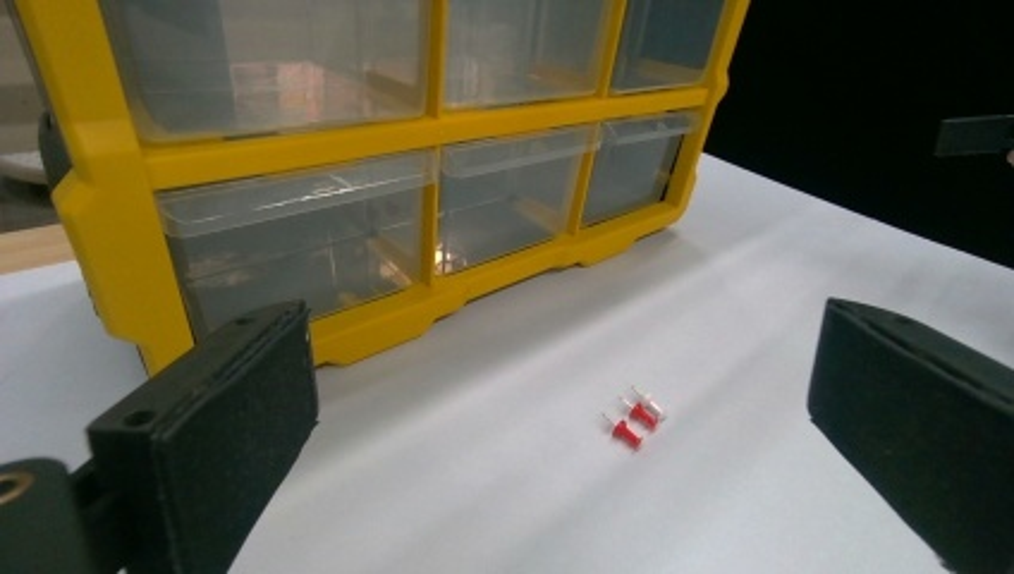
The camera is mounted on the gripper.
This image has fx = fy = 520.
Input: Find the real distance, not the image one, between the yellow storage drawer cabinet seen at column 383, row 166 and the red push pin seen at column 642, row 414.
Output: 6.9 inches.
